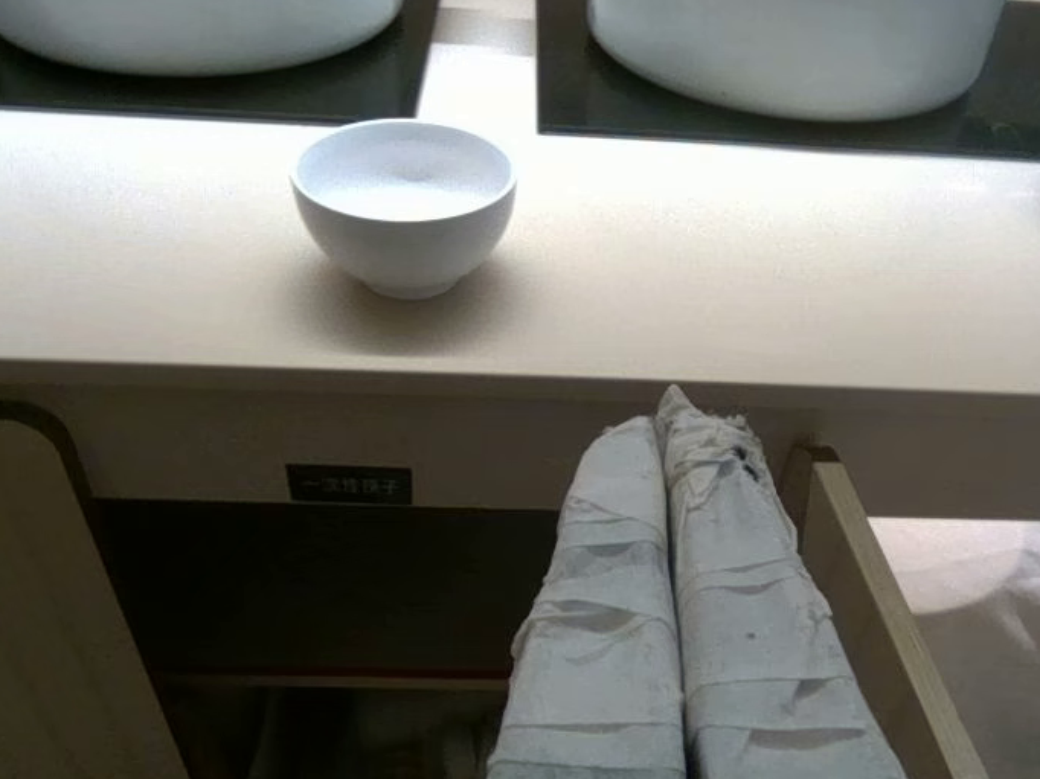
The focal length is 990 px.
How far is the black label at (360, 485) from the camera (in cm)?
55.4
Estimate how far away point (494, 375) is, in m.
0.492
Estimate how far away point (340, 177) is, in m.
0.540
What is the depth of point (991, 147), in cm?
74.3
